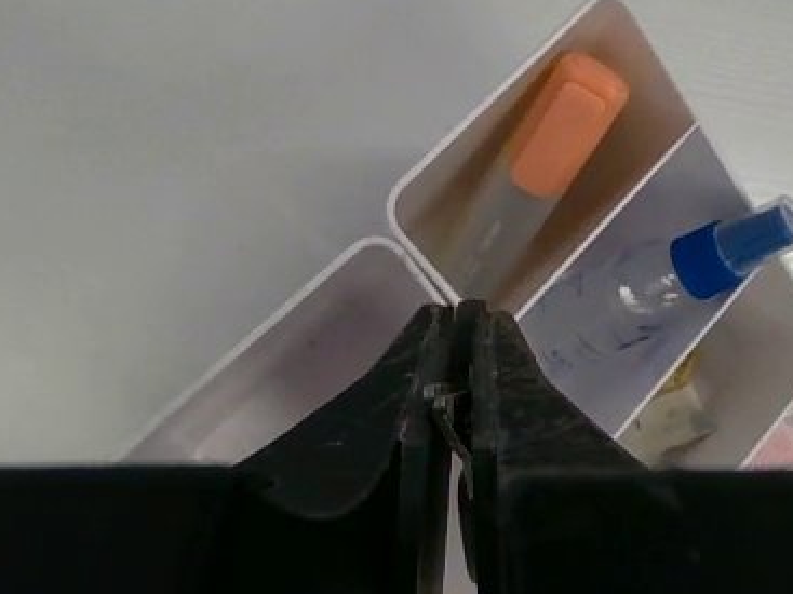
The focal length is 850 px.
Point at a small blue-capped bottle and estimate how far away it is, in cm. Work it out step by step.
Position in the image: (610, 307)
Edges: (651, 242), (681, 313)
Size in the image = sqrt((681 - 651)**2 + (313 - 242)**2) = 77 px
True size ~ 2.6 cm
Distance = focal length * true size / size in the image = 850 * 2.6 / 77 = 28.7 cm
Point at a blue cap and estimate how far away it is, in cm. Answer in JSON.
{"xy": [716, 258], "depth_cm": 26.8}
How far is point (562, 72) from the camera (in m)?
0.249
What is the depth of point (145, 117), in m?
0.337
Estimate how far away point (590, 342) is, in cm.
29.9
